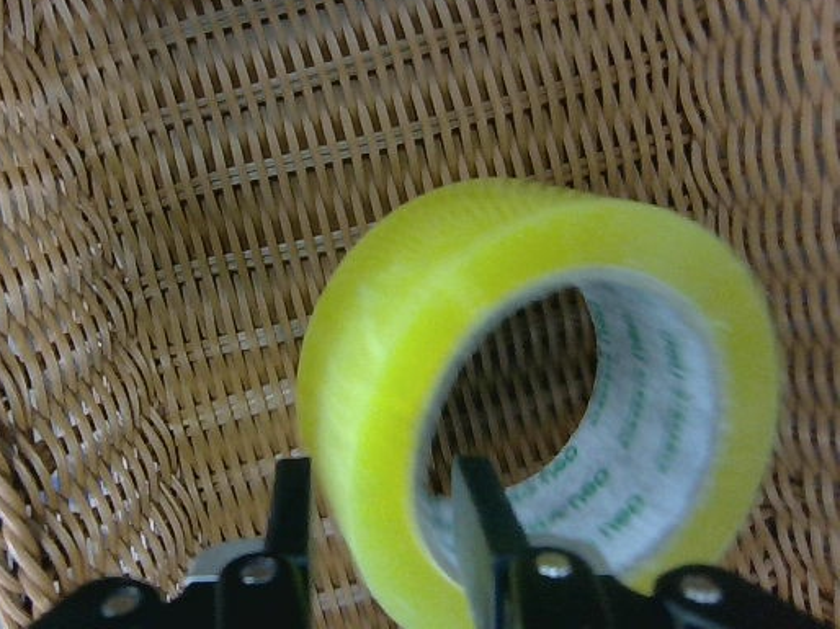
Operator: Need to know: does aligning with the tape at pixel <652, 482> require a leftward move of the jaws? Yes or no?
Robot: No.
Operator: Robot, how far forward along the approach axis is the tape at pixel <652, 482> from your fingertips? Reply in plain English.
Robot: 1.6 inches in the pointing direction.
